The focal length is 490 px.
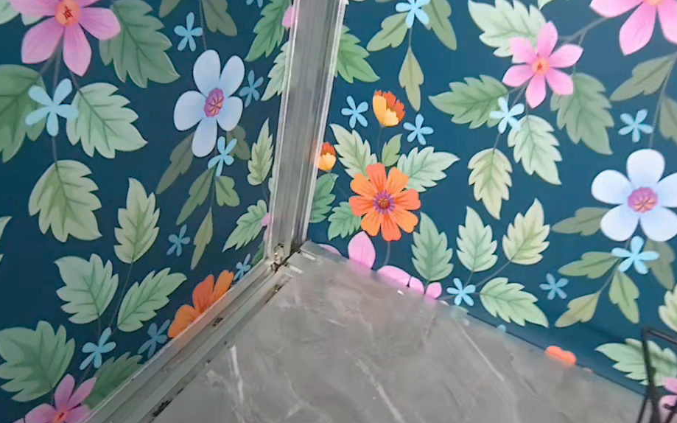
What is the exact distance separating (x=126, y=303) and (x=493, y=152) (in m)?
0.363

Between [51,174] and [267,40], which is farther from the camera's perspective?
[267,40]

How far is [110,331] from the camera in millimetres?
436

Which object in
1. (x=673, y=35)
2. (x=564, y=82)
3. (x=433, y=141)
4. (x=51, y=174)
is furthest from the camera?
(x=433, y=141)

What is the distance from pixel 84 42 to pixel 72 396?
0.864 ft

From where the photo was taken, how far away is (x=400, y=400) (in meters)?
0.449

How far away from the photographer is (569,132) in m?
0.453

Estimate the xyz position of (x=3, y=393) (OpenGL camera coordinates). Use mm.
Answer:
(-221, -113, -361)

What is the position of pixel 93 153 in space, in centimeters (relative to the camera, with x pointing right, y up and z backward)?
(-16.1, 3.7, -34.9)

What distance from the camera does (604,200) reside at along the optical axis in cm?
46.1

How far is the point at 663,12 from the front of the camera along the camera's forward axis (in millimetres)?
384

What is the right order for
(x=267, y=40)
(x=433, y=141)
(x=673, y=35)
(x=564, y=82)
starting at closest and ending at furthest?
(x=673, y=35) < (x=564, y=82) < (x=267, y=40) < (x=433, y=141)

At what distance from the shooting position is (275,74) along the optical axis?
1.659 ft

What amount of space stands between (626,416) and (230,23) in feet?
1.697

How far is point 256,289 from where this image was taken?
0.575m

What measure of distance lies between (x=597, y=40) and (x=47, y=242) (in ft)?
1.489

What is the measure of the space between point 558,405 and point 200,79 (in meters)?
0.438

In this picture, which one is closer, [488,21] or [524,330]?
[488,21]

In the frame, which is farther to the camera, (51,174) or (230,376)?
(230,376)

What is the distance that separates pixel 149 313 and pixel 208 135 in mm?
161

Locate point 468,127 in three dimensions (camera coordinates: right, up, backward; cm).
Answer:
(13.5, 8.2, -49.8)

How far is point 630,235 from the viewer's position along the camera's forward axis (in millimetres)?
460

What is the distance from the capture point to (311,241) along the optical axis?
2.105ft
